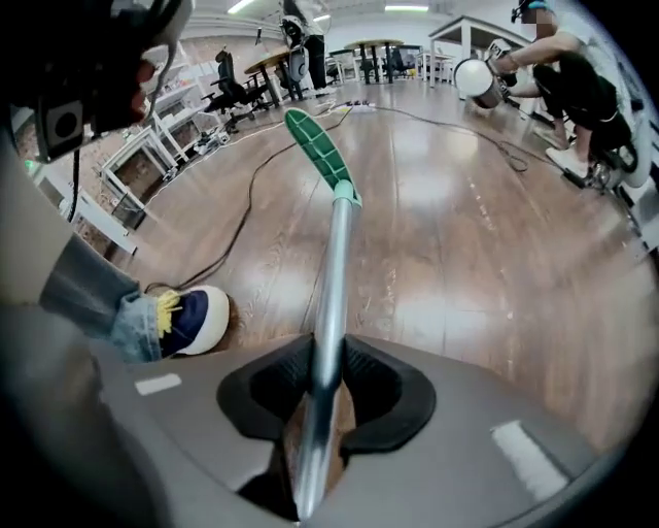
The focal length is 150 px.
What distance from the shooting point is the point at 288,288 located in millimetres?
207

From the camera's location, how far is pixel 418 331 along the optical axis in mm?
148

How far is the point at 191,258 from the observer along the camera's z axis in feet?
0.95

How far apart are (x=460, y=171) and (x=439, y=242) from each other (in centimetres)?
22.3

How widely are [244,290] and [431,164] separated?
1.477 feet

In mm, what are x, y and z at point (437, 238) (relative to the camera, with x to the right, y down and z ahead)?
(152, -32, 195)

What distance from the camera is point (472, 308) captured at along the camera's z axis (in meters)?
0.14

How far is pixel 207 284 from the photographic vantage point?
0.793 ft

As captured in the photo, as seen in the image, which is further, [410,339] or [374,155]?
[374,155]

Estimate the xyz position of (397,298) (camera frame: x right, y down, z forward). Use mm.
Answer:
(79, 44, 172)

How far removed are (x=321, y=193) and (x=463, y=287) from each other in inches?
11.14

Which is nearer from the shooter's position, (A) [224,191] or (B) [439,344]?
(B) [439,344]

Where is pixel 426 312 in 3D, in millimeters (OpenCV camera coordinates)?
(110, 59, 155)

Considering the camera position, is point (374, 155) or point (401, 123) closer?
point (374, 155)

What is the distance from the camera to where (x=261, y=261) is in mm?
241

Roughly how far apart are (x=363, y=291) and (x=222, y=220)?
0.36 meters

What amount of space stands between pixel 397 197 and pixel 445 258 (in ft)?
0.44

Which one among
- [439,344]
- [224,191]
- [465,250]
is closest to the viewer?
[439,344]

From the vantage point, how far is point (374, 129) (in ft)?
1.42

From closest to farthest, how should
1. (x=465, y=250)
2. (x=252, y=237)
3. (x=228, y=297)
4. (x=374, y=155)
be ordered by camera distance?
(x=465, y=250)
(x=228, y=297)
(x=252, y=237)
(x=374, y=155)

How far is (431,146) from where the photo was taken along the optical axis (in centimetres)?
32.0

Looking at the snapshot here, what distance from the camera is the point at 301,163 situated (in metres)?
0.38

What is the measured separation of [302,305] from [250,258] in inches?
5.17
